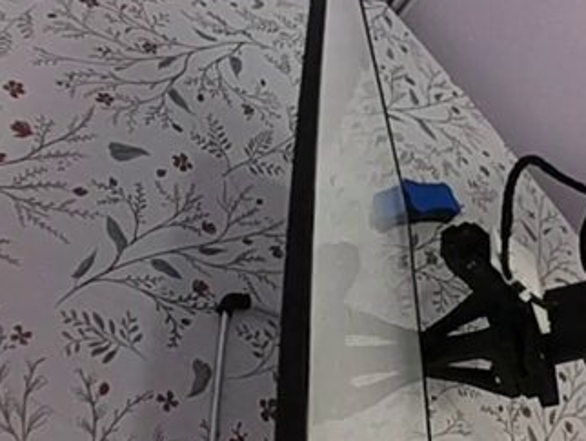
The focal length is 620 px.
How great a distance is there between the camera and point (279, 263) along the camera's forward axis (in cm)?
46.3

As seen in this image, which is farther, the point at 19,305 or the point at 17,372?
the point at 19,305

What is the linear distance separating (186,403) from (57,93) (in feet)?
0.82

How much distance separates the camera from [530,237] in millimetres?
674

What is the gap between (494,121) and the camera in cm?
86.6

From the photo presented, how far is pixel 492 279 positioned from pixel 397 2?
65.7 centimetres

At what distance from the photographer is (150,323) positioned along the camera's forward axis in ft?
1.24

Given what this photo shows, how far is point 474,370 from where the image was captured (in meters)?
0.44

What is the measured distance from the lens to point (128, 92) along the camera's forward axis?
487 mm

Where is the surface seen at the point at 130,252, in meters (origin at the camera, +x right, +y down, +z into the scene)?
(-0.108, 0.022, 0.402)

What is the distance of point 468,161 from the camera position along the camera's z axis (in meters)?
0.71

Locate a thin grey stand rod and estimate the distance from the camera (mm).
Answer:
(215, 387), 374 mm

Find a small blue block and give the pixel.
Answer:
(415, 201)

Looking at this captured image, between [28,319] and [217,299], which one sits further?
[217,299]

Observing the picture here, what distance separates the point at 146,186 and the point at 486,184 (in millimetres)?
421

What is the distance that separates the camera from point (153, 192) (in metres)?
0.44

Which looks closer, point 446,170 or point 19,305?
point 19,305

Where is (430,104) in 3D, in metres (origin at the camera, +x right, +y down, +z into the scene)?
(0.169, -0.143, 0.745)

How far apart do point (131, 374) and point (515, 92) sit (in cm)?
69.1
